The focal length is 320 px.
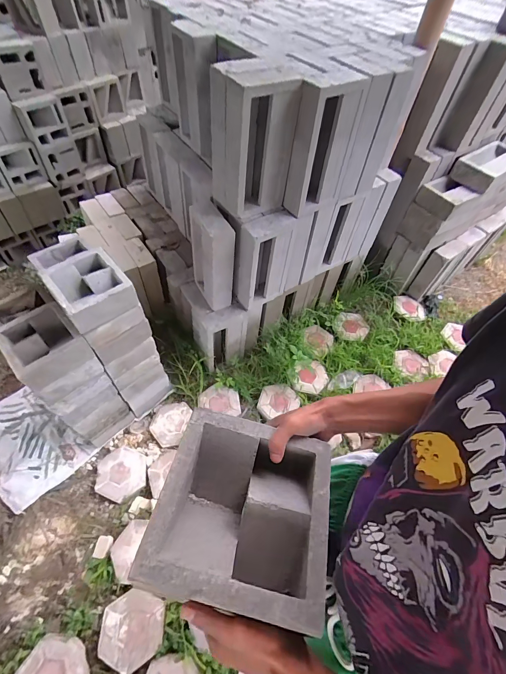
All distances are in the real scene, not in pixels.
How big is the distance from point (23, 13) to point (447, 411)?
2071 mm

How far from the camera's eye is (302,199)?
4.498 feet

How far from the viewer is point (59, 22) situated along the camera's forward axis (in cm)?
136.8

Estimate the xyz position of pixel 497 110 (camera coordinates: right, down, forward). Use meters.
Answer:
(1.268, -1.179, 1.646)

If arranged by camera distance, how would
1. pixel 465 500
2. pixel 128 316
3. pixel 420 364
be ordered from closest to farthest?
1. pixel 465 500
2. pixel 128 316
3. pixel 420 364

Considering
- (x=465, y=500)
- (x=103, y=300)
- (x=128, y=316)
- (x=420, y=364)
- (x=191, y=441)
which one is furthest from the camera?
(x=420, y=364)

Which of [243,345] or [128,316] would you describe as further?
[243,345]

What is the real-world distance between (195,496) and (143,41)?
2131mm

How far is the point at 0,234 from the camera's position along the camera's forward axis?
164.3 centimetres

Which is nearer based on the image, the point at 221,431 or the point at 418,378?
the point at 221,431

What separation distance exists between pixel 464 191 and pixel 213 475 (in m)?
1.79

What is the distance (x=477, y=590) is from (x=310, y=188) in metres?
1.42

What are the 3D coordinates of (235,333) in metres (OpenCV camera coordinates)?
(-0.084, -0.017, 1.496)

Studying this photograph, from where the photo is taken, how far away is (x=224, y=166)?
1.02m

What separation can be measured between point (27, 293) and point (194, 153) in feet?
2.79

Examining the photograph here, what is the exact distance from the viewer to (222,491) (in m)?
0.43

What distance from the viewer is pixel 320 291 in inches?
67.73

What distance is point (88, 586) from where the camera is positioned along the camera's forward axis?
3.679 ft

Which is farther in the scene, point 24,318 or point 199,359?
point 199,359

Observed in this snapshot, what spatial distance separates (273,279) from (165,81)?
0.95m

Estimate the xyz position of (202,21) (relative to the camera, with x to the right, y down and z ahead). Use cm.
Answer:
(-17.7, -110.9, 111.4)

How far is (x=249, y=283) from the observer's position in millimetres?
1348

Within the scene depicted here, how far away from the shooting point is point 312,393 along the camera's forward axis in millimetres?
1609
